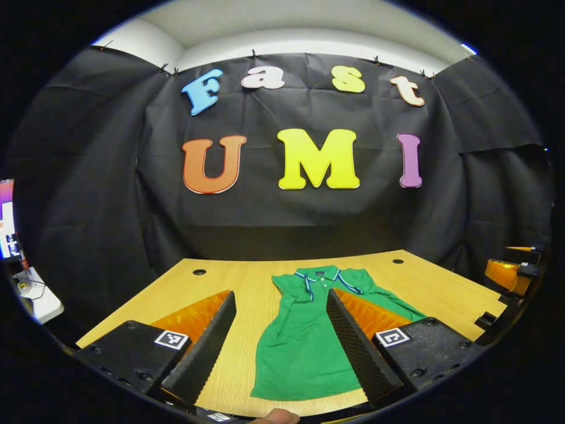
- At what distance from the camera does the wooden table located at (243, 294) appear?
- about 0.483 m
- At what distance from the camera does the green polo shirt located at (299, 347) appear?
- about 0.270 m
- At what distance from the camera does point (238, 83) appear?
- about 0.739 m
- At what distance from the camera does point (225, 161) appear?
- about 0.758 m
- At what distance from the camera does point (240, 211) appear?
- about 0.765 m
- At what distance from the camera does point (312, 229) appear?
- about 0.773 m
